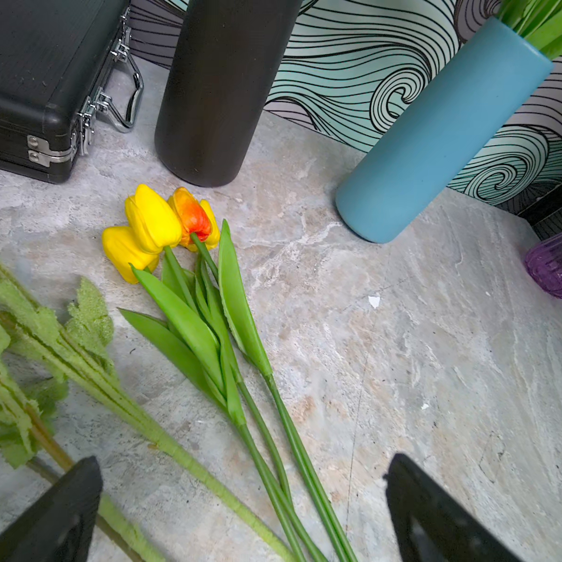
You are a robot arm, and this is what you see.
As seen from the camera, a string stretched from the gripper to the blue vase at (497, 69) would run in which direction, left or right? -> right
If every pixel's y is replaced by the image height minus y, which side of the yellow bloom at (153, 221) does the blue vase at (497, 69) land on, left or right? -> right
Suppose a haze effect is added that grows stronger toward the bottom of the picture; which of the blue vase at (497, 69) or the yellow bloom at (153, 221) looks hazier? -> the yellow bloom
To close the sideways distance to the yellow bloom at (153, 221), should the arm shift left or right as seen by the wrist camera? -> left
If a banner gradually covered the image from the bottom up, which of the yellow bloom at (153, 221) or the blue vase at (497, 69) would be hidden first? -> the yellow bloom
